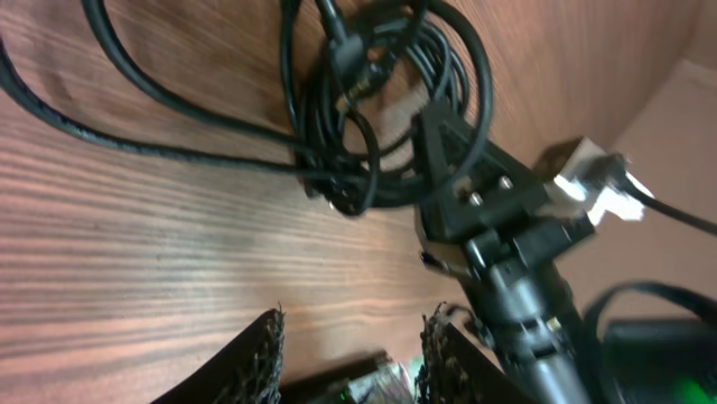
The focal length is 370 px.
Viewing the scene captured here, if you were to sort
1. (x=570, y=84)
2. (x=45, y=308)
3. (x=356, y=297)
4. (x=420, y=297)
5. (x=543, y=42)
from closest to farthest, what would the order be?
(x=45, y=308)
(x=543, y=42)
(x=356, y=297)
(x=570, y=84)
(x=420, y=297)

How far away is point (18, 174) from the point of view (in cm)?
13.8

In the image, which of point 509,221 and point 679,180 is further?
point 679,180

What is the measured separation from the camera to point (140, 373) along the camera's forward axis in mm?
245

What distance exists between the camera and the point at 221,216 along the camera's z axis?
212mm

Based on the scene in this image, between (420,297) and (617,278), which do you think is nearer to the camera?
(420,297)

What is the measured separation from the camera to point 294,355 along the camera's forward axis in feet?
1.24

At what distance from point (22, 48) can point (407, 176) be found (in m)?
0.18

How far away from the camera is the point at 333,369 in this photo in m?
0.47

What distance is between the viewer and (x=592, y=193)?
218mm

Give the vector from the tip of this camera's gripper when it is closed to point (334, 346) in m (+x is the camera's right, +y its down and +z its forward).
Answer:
(-0.029, 0.136, 0.336)

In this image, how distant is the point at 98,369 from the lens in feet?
0.72

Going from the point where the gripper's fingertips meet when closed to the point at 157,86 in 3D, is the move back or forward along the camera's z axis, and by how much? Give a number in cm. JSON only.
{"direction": "forward", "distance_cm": 5.3}

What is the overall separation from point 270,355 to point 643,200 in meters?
0.24

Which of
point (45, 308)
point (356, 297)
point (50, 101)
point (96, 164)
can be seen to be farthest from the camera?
point (356, 297)

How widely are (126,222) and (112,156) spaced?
0.04 m

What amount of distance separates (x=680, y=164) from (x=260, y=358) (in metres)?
0.90

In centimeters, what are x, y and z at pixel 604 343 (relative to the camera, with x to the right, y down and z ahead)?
(12.9, 7.4, 19.0)

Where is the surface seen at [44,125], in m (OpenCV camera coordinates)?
(-0.118, -0.029, 0.134)

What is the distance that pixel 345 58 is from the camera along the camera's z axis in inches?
6.79

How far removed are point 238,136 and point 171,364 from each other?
183 mm

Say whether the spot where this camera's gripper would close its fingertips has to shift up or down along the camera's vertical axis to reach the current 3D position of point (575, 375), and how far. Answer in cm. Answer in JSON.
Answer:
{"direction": "down", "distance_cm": 6.2}

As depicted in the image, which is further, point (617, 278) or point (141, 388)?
point (617, 278)

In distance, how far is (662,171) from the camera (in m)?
0.71

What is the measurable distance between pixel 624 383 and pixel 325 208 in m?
0.20

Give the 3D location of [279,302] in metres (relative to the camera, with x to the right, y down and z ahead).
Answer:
(-0.067, 0.083, 0.304)

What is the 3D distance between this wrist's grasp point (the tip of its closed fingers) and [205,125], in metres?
0.13
